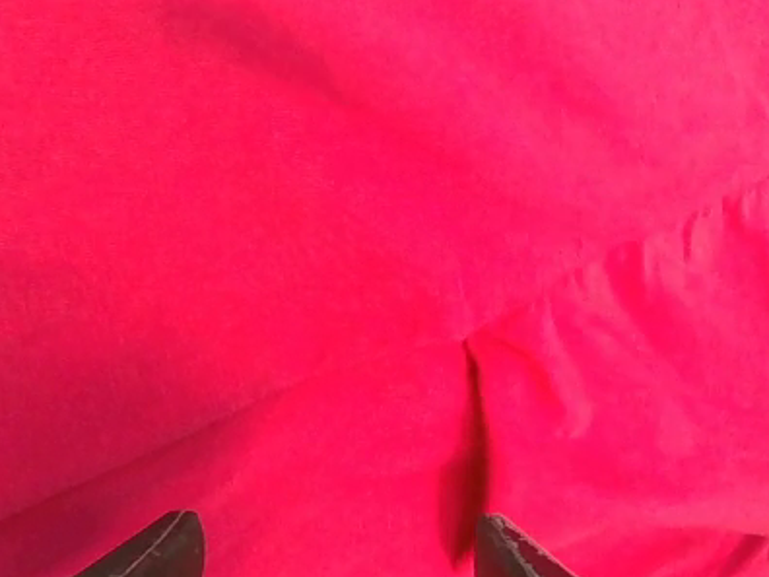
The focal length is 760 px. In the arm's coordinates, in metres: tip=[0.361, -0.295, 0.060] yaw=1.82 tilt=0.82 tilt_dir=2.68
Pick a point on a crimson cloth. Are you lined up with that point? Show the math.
Crimson cloth: pixel (340, 245)
Spot straight below the gripper: (238, 467)
Error right in the image ≈ 0.027 m
Error up in the image ≈ 0.052 m
Image right, in the arm's axes = (cos(yaw), sin(yaw)) = (cos(1.82), sin(1.82)) = (-0.247, 0.969)
Image up, in the arm's axes = (-sin(yaw), cos(yaw)) = (-0.969, -0.247)
Move = error right · image right + error up · image up = 0.027 · (-0.247, 0.969) + 0.052 · (-0.969, -0.247) = (-0.057, 0.013) m
Goal = tip + move = (0.361, -0.295) + (-0.057, 0.013) = (0.304, -0.282) m
Length of the move = √((-0.057)² + 0.013²) = 0.058 m
Lined up (within 0.02 m)? 0.058 ≥ 0.02, so no
